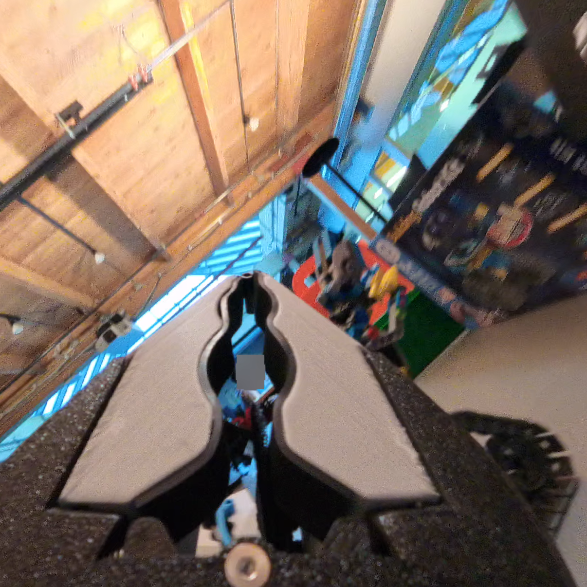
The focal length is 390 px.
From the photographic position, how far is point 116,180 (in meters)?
3.947

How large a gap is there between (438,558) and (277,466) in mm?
29

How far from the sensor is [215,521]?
0.263 metres

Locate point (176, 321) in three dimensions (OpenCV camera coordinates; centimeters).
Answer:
(-3.2, 0.8, 10.3)

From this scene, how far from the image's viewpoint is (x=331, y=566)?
0.164 ft

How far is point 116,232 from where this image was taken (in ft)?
15.095

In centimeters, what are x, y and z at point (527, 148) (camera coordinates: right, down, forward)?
(21.2, -13.2, 40.0)

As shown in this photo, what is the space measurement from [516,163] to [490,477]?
1.376 ft

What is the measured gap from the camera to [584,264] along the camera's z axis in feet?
1.478

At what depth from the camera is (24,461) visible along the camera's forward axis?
0.206ft

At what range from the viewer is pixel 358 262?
35.7 cm

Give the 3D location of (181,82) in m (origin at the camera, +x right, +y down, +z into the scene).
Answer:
(-1.088, -1.954, 3.706)

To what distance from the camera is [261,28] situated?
4.086 meters

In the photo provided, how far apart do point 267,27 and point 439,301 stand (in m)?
4.400

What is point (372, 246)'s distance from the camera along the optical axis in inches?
27.40

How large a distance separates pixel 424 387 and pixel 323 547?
607 mm
